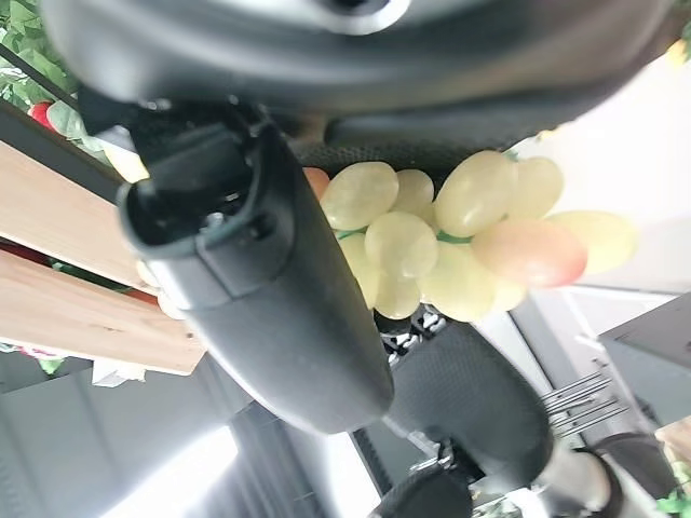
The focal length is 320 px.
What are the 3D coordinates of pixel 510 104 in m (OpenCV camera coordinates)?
(0.029, -0.029, 0.057)

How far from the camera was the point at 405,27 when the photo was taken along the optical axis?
0.042 metres

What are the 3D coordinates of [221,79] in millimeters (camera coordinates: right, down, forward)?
(-19, -29, 50)

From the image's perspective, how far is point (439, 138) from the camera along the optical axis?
0.081m

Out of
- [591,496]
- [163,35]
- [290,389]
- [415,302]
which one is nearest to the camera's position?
[163,35]

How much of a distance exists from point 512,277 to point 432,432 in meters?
0.165

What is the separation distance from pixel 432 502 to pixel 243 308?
195mm

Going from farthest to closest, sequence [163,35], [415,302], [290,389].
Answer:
[415,302] > [290,389] > [163,35]

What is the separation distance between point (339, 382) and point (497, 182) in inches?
2.77

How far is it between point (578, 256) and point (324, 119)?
2.82 inches

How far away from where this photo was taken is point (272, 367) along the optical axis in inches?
2.66

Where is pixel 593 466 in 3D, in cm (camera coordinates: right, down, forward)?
(18.3, 14.7, 24.0)

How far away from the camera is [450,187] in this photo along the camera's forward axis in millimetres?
98

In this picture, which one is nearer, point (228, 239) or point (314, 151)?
point (228, 239)

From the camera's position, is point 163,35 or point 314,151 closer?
point 163,35

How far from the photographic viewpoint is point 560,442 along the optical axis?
0.776 feet

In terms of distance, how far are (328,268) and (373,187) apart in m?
0.041

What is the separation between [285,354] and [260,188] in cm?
3.3

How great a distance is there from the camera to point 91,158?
268mm

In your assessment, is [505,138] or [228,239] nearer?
[228,239]

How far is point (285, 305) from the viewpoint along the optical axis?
0.061m

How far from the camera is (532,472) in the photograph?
0.716 feet

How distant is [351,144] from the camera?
7.2 centimetres
